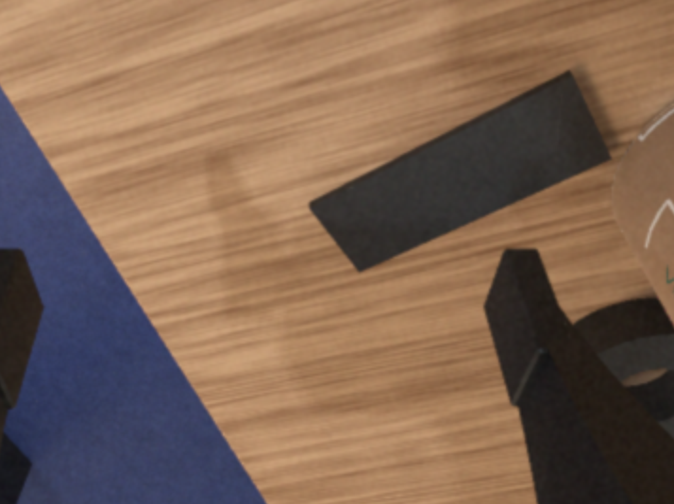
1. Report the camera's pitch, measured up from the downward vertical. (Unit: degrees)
39
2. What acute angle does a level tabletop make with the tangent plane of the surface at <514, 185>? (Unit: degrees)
0
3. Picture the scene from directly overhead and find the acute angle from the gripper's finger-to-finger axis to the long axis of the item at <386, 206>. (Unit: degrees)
35
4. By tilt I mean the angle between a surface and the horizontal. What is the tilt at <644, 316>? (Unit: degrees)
90
